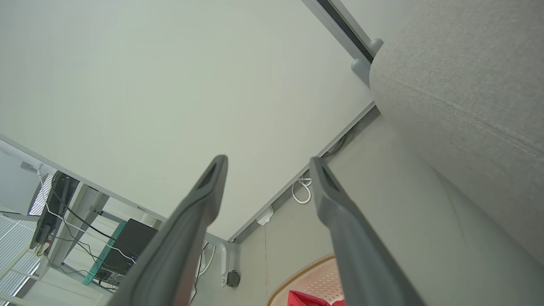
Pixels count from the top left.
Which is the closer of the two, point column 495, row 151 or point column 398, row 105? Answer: Point column 495, row 151.
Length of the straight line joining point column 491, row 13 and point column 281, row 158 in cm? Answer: 67.2 centimeters.
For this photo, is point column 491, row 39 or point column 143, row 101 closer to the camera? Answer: Point column 491, row 39.
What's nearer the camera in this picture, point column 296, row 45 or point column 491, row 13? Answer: Point column 491, row 13.
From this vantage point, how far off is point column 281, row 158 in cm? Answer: 82.4 centimeters.
